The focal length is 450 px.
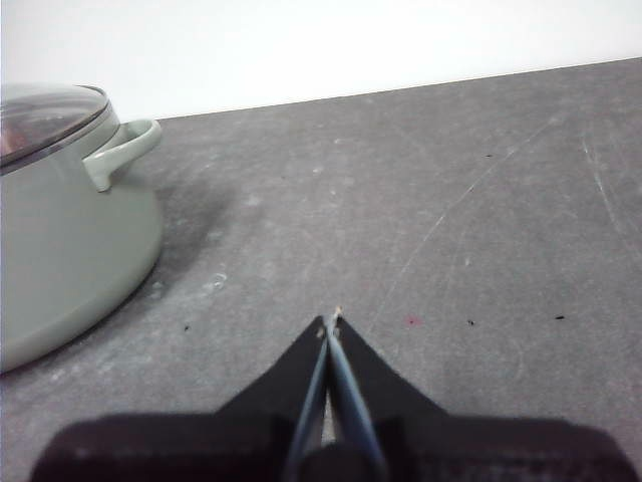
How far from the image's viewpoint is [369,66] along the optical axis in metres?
0.731

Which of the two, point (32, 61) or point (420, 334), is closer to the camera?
point (420, 334)

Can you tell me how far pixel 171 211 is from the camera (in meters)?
0.487

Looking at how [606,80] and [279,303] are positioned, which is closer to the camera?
[279,303]

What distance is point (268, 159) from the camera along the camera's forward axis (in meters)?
0.572

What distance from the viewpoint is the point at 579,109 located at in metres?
0.548

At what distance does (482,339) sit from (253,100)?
62.5 cm

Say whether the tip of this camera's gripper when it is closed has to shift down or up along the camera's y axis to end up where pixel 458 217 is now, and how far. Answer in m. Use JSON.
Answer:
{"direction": "up", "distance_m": 0.045}

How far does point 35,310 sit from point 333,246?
21.5 cm

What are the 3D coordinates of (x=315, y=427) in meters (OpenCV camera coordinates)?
(-0.003, 0.042, 0.102)

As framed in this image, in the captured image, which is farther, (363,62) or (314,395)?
(363,62)

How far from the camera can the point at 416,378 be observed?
0.259m

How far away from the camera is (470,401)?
9.52 inches

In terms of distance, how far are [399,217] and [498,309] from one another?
0.138 m

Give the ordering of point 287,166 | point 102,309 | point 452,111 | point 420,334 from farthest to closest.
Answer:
point 452,111
point 287,166
point 102,309
point 420,334

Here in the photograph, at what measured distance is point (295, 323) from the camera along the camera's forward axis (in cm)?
31.2

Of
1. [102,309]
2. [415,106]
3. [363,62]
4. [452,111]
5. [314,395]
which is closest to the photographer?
[314,395]

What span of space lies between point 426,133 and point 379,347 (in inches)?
14.02

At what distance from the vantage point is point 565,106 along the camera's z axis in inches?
22.10

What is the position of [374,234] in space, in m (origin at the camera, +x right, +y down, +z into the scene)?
(0.040, -0.004, 0.391)

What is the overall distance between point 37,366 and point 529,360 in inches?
12.61

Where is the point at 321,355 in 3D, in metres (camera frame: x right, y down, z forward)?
(-0.002, 0.027, 0.105)

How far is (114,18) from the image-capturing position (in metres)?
0.716

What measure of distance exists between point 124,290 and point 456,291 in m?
0.240

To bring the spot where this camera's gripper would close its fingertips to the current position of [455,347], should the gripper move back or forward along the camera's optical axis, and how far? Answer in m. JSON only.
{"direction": "forward", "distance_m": 0.139}

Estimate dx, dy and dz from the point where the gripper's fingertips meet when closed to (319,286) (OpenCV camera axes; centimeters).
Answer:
(-0.7, 1.0, 20.8)

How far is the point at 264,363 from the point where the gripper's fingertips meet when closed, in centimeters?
16.7
